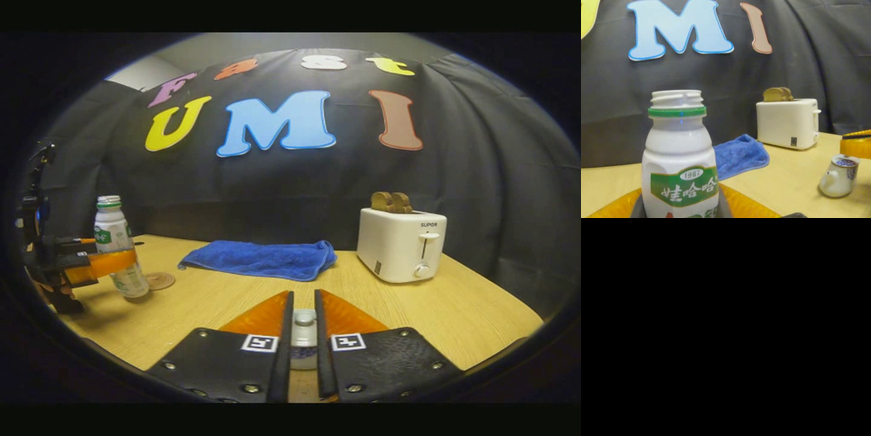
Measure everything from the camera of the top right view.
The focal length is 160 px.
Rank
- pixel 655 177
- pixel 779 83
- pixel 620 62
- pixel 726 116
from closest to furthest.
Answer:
pixel 655 177
pixel 620 62
pixel 726 116
pixel 779 83

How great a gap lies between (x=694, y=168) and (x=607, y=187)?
1.244 ft

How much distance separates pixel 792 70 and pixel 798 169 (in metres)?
0.558

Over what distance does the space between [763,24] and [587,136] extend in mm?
902

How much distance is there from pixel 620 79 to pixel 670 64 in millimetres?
166

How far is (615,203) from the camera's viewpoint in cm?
7.8

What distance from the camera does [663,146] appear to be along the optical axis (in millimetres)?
87

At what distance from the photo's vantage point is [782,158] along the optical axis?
447mm

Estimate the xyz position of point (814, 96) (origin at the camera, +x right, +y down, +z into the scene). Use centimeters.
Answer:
(51.1, -8.3, 81.7)

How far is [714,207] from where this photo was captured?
0.102 m

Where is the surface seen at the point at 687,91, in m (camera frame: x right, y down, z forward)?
(-0.023, -0.012, 0.095)

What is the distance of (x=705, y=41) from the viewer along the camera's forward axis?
520mm

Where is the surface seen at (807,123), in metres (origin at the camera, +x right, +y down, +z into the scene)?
(0.255, 0.046, 0.451)

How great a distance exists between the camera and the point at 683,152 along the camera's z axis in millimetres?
88

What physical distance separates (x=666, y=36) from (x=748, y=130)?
48.4 cm

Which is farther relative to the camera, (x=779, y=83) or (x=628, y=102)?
(x=779, y=83)

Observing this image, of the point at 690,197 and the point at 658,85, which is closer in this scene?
the point at 690,197

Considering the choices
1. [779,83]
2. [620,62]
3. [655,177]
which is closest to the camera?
[655,177]

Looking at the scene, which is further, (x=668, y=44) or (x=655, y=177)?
(x=668, y=44)

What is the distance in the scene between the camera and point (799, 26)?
0.775m

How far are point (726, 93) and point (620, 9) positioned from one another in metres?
0.533

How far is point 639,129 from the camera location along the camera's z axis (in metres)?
0.428

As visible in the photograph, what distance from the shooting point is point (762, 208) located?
0.095m
